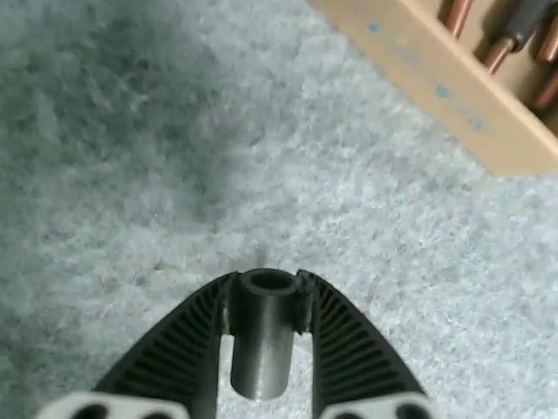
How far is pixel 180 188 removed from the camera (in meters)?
0.187

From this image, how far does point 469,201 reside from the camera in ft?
0.707

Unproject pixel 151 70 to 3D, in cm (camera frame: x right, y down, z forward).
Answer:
(-6.6, -6.6, 18.7)

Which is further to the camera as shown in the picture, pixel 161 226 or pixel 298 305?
pixel 161 226

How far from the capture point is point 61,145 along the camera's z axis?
0.588ft

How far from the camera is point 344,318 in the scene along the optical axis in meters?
0.102

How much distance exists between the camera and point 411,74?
0.192 meters

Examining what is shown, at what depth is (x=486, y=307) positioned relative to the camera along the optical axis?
0.711 ft

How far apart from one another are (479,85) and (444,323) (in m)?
0.122

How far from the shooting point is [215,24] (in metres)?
0.192

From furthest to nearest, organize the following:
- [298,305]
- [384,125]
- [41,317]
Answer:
[384,125] > [41,317] > [298,305]

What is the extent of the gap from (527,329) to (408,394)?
186 mm

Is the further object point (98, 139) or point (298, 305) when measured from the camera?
point (98, 139)

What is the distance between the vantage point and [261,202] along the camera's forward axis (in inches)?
7.65

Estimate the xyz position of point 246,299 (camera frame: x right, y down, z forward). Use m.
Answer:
(-0.012, 0.024, 0.107)

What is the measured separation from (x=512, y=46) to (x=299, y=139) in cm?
12.7

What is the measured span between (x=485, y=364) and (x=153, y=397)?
0.201 metres

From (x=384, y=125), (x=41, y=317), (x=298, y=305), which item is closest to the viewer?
(x=298, y=305)

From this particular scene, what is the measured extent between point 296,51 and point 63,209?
0.134 metres

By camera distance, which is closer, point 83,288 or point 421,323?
point 83,288

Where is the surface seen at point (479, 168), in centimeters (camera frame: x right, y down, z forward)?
(10.4, -2.3, 21.7)

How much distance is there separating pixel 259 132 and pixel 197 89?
0.036 meters

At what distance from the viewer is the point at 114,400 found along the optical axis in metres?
0.069
